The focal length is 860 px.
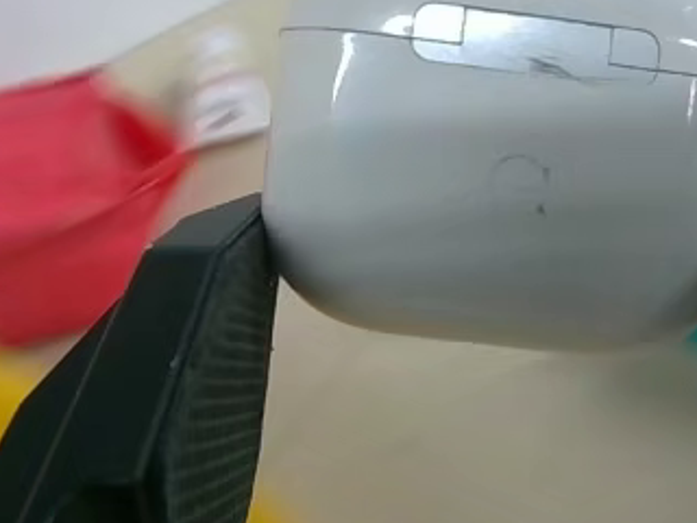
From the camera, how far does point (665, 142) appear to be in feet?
0.276

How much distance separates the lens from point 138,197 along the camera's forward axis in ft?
1.279

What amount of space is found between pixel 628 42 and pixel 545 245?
2.3 centimetres

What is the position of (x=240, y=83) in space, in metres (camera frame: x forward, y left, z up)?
(0.571, 0.072, 0.119)

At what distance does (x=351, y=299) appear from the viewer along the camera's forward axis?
3.74 inches

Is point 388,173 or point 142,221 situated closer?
point 388,173

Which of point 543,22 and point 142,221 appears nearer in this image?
point 543,22

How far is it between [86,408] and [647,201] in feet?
0.183

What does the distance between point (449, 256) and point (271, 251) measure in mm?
21

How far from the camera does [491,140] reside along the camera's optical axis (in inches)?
3.39

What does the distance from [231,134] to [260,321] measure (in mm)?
458

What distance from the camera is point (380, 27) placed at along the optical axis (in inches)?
3.43

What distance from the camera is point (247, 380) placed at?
3.46 inches

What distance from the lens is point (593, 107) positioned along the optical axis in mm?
84

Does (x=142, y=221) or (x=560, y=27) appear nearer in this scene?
(x=560, y=27)

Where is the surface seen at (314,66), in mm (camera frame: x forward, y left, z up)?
(90, 4, 21)

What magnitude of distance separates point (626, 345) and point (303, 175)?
0.039 metres

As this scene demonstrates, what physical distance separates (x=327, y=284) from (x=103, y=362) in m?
0.031

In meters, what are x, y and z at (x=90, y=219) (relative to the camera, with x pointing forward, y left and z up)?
(0.376, 0.109, 0.019)

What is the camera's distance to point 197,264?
0.082 metres

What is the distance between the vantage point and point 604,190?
0.085m
